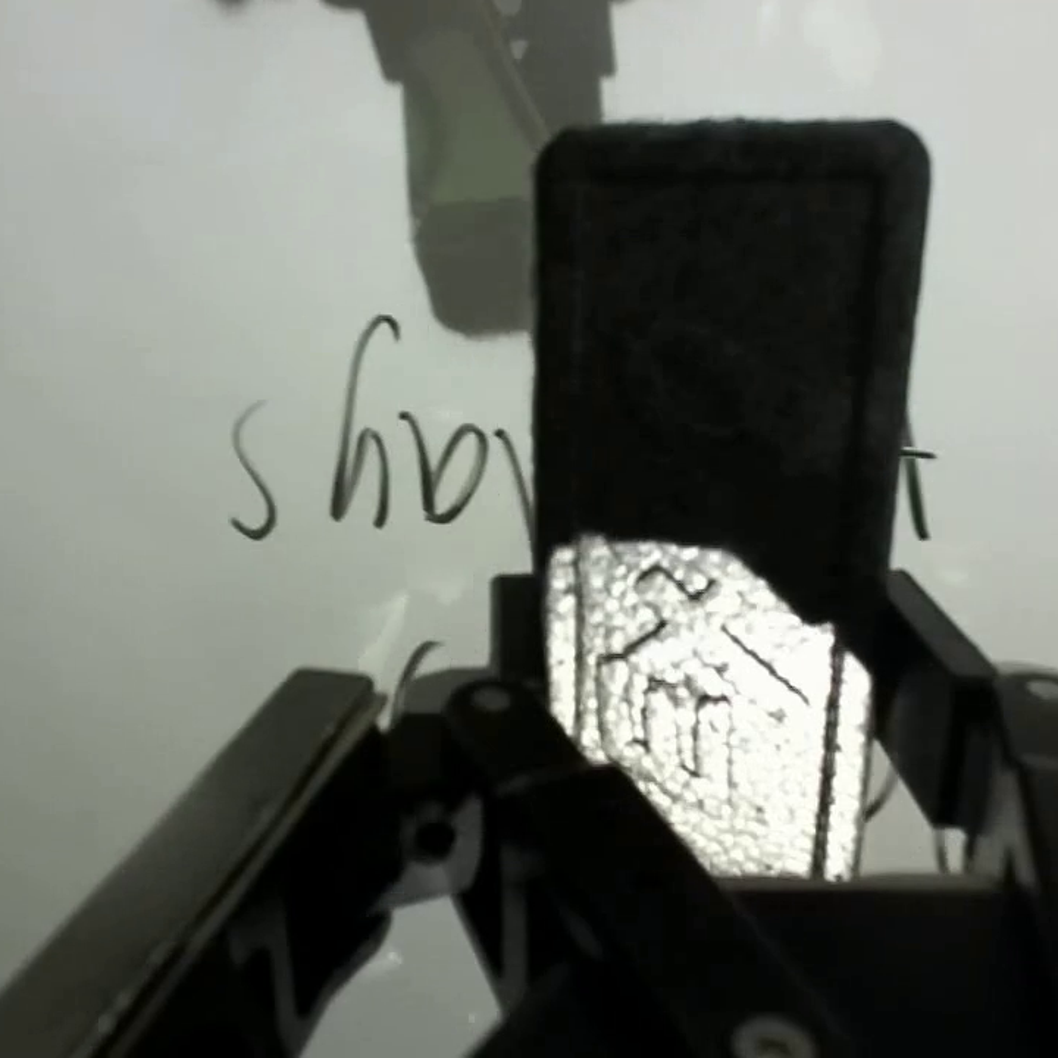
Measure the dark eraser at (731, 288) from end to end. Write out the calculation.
True size ≈ 5.5 cm
Edges: (728, 550), (733, 123)
Size in the image = √((733 − 728)² + (550 − 123)²) = 427 px
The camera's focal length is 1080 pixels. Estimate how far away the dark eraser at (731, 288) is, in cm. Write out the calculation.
Distance = focal length × true size ÷ size in the image = 1080 × 5.5 ÷ 427 = 13.9 cm
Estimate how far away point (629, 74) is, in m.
0.328
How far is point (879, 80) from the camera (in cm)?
32.7
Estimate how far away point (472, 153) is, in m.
0.328
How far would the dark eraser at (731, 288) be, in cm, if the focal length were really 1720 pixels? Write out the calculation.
Distance = focal length × true size ÷ size in the image = 1720 × 5.5 ÷ 427 = 22.2 cm
